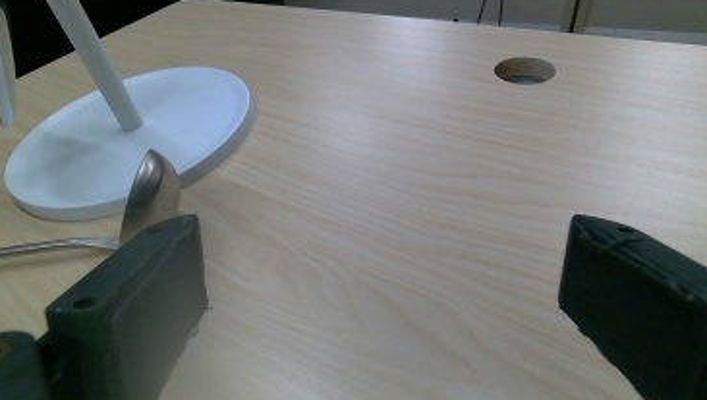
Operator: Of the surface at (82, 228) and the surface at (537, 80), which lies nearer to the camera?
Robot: surface at (82, 228)
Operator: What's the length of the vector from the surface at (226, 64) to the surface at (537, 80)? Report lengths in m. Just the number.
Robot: 0.305
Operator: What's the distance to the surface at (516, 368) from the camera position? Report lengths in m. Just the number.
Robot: 0.178
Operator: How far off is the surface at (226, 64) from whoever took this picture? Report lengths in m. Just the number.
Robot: 0.443
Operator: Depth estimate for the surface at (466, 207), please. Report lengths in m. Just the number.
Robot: 0.249
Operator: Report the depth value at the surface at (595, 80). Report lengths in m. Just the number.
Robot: 0.332
